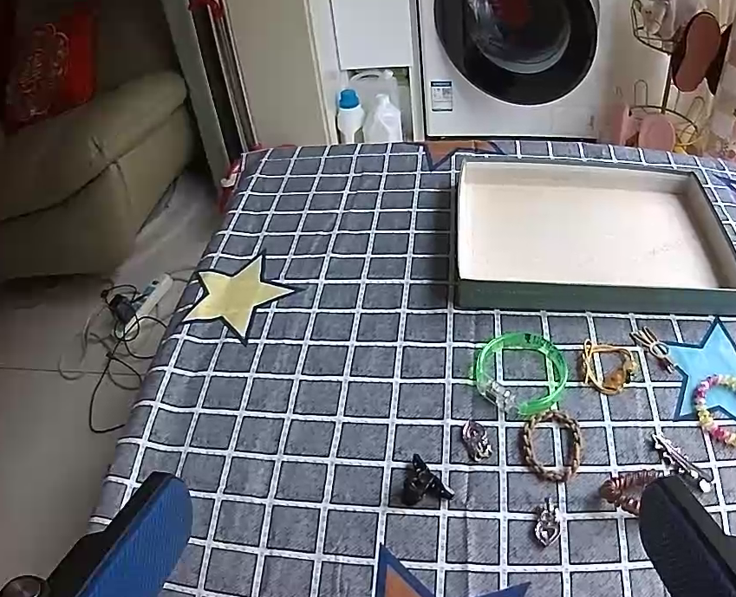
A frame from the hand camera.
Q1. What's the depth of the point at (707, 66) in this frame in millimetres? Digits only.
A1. 1108

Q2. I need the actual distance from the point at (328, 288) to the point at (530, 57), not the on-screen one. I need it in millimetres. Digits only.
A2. 1182

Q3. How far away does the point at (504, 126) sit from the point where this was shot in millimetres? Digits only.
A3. 1657

